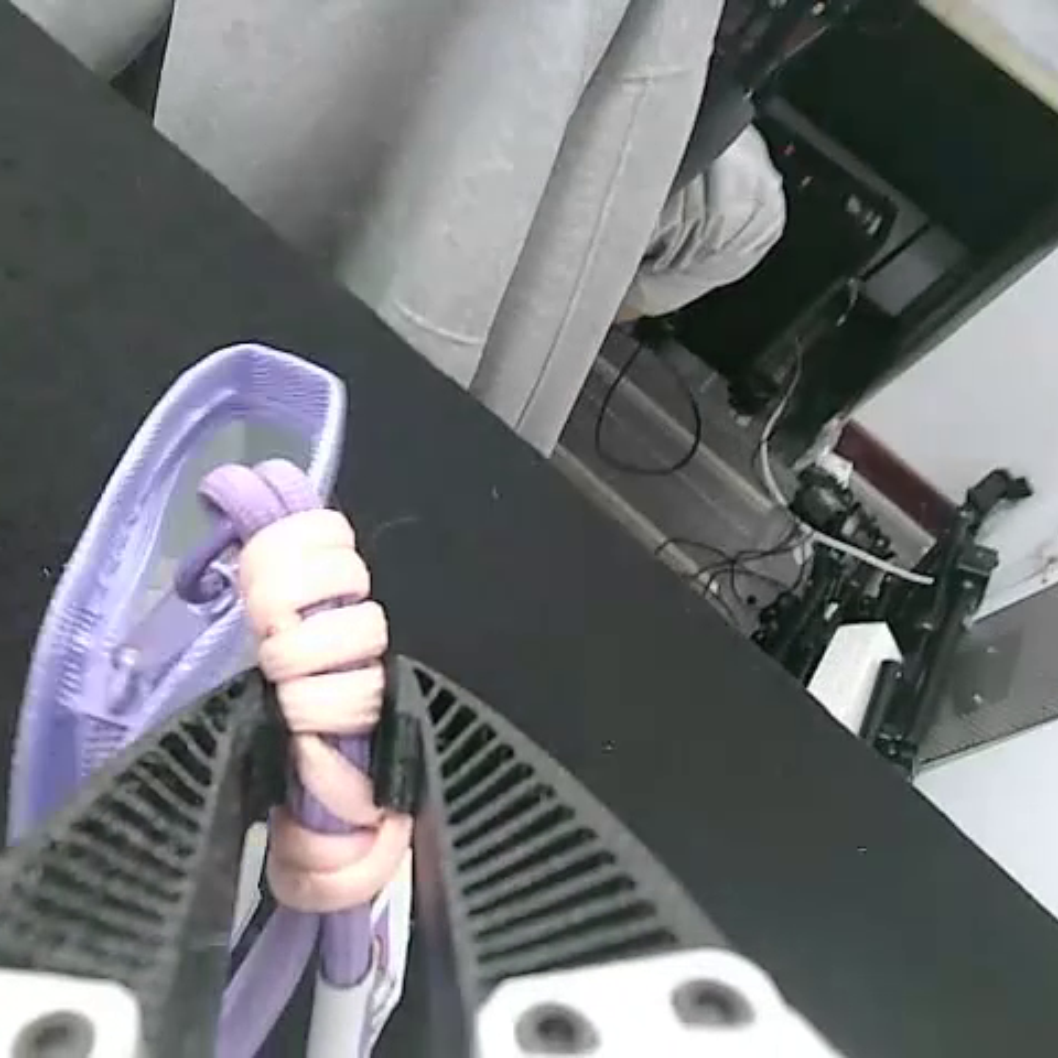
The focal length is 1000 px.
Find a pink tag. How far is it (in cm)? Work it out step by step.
Pixel: (322, 629)
Endpoints: (304, 511), (346, 906)
Apparent size = sqrt((346 - 304)^2 + (906 - 511)^2) = 397 px
True size ≈ 5.3 cm
Depth = focal length * true size / apparent size = 1000 * 5.3 / 397 = 13.4 cm
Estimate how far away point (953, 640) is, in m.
1.19
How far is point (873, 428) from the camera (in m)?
1.60
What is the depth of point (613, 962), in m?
0.08
